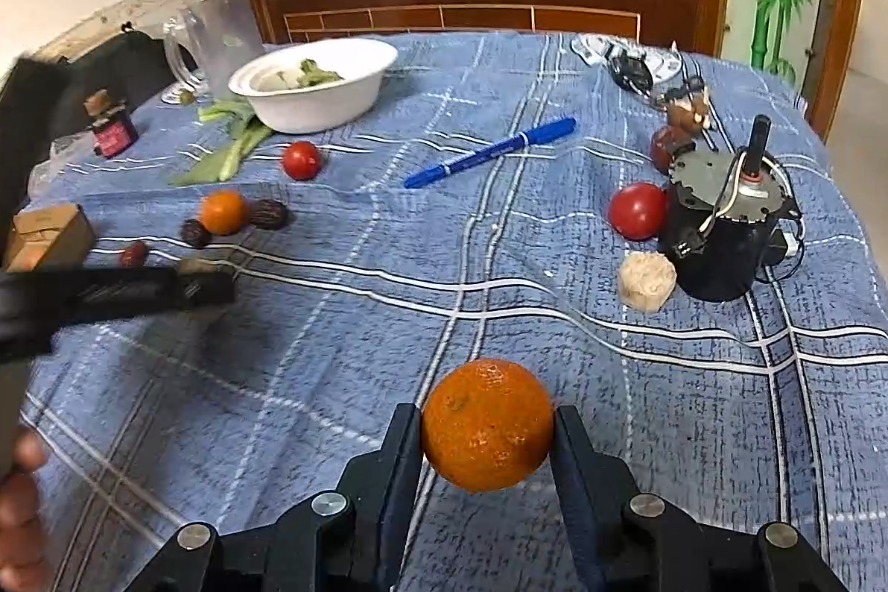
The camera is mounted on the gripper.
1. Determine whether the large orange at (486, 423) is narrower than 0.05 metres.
yes
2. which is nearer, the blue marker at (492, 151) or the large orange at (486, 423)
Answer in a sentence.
Between the blue marker at (492, 151) and the large orange at (486, 423), the lens is nearest to the large orange.
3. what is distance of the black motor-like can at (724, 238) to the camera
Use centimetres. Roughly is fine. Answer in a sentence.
The camera sees the black motor-like can at (724, 238) at a depth of 18 centimetres.
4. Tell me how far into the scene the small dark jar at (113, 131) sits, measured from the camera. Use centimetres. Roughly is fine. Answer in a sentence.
The distance between the lens and the small dark jar at (113, 131) is 42 centimetres.
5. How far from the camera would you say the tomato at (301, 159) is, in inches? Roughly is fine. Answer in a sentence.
From the viewpoint of this photo, the tomato at (301, 159) is 12 inches away.
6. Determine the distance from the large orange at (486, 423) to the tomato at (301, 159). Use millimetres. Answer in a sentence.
The segment joining the large orange at (486, 423) and the tomato at (301, 159) has a length of 270 millimetres.
